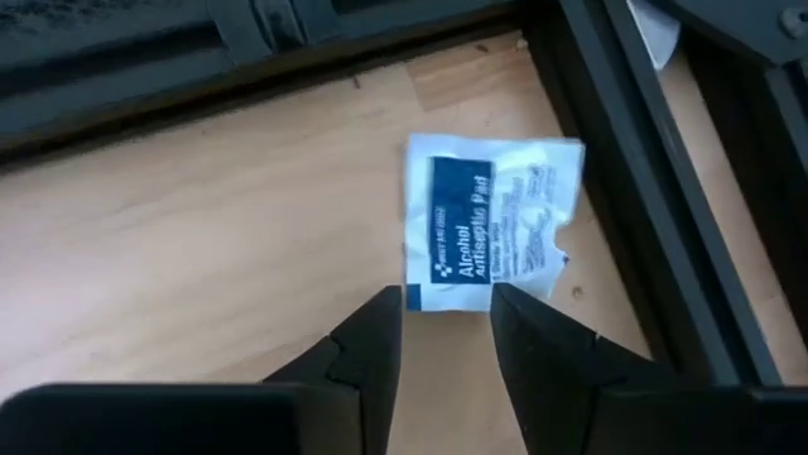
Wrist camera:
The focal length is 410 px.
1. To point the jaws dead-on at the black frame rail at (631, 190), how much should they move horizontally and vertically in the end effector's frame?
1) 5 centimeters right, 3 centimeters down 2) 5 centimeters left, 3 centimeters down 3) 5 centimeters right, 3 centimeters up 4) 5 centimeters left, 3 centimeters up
3)
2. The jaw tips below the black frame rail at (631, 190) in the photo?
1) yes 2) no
1)
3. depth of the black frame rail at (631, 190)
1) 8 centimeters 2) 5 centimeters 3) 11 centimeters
3)
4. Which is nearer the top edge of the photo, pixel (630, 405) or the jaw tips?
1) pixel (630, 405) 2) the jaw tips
2)
